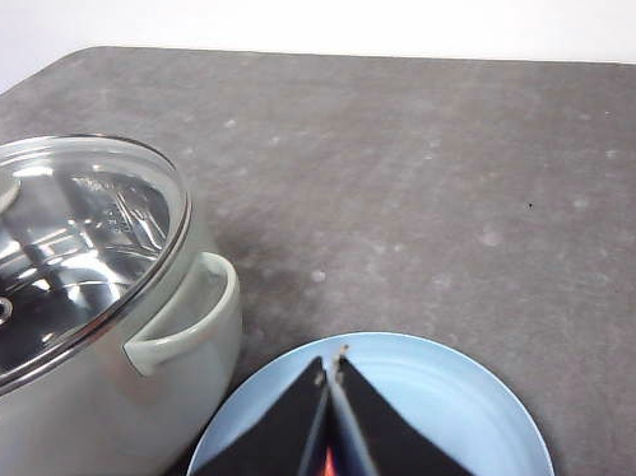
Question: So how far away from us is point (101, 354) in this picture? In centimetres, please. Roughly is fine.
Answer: That's 27 cm.

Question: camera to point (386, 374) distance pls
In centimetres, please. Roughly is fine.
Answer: About 37 cm.

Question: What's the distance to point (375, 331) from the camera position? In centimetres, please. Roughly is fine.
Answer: Point (375, 331) sits about 42 cm away.

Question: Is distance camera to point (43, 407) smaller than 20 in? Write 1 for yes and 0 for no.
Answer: 1

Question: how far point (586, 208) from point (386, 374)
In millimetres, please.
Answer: ~238 mm

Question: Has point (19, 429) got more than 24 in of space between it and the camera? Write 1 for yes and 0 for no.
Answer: 0

